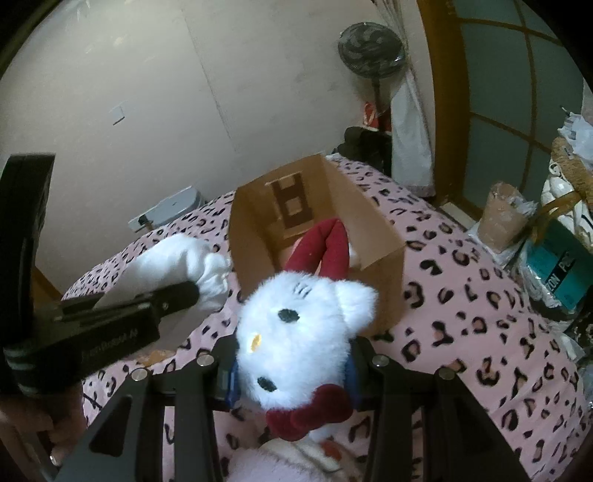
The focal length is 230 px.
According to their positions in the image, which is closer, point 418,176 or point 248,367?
point 248,367

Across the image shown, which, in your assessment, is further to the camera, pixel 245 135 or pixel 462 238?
pixel 245 135

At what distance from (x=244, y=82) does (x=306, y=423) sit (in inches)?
52.99

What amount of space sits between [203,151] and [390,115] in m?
1.096

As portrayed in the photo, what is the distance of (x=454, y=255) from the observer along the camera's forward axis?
316mm

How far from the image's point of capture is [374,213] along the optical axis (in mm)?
217

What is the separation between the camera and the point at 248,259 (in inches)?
10.57

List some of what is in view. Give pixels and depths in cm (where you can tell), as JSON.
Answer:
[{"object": "open cardboard box", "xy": [386, 252]}, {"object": "white plush cat", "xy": [297, 334], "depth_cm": 7.9}]

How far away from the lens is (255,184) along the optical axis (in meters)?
0.331

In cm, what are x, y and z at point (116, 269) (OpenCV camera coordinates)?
(-57.2, 4.3, 58.7)

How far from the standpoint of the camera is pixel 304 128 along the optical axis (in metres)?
1.212

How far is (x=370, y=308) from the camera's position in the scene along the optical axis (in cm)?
8.7

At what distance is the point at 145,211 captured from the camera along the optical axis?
3.931 feet

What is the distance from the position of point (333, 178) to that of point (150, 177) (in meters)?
1.223

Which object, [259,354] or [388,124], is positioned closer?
[259,354]

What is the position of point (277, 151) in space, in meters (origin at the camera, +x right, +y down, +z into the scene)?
(-0.086, -0.627, 1.255)

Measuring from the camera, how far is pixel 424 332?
0.838 feet

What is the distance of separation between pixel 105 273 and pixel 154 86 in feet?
3.187
